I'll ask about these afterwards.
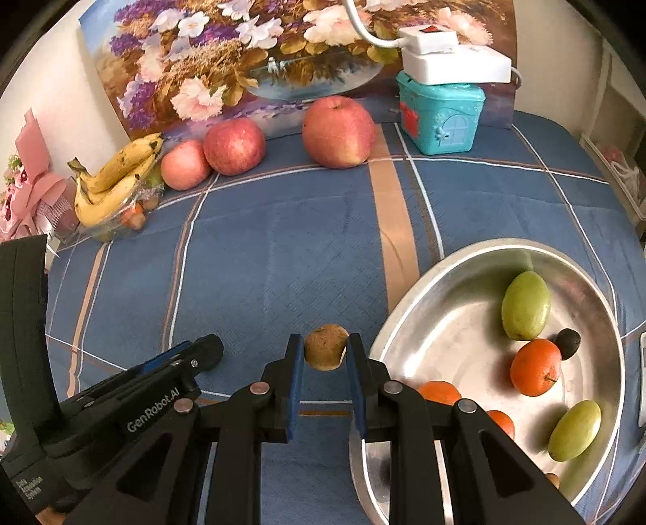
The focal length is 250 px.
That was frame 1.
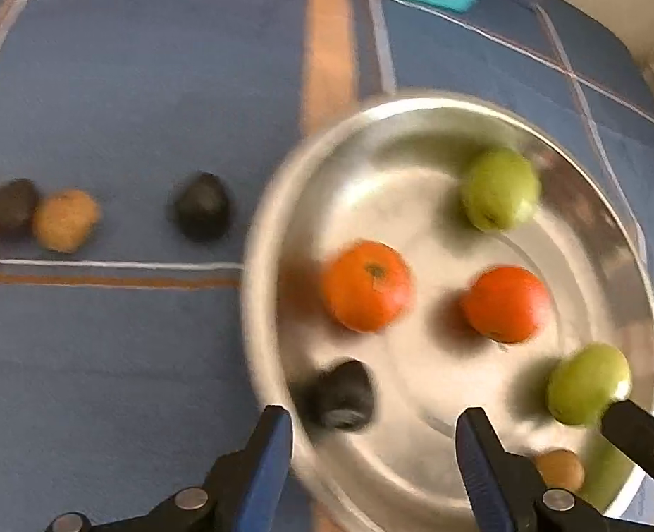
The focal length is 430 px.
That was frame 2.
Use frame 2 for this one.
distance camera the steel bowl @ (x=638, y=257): Relative to the camera, the steel bowl @ (x=638, y=257) sits at a depth of 8.5 in.
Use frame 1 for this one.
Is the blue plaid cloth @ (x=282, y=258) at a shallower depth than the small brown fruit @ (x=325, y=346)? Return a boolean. False
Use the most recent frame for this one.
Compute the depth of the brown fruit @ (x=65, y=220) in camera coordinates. The brown fruit @ (x=65, y=220) is at a depth of 5.8 in.
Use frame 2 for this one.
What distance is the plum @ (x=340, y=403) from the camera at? Measured from the camera, the plum @ (x=340, y=403) is 5.9 in away.
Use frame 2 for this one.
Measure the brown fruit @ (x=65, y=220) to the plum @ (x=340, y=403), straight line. The brown fruit @ (x=65, y=220) and the plum @ (x=340, y=403) are 5.0 in apart.
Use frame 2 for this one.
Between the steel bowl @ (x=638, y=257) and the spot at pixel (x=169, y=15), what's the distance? The actual distance between the steel bowl @ (x=638, y=257) and the spot at pixel (x=169, y=15) is close to 12.5 in.
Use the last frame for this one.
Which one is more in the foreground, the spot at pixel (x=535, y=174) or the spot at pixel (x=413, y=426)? Between the spot at pixel (x=535, y=174) and the spot at pixel (x=413, y=426), the one that comes first in depth is the spot at pixel (x=413, y=426).
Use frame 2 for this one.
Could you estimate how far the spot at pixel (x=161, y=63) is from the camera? Measured from the camera, the spot at pixel (x=161, y=63) is 7.8 in away.
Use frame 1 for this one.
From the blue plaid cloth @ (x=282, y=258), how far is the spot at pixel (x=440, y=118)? As the crow flies, the blue plaid cloth @ (x=282, y=258) to the spot at pixel (x=440, y=118) is 8.1 in.
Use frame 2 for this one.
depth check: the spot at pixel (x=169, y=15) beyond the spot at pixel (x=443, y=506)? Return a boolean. True
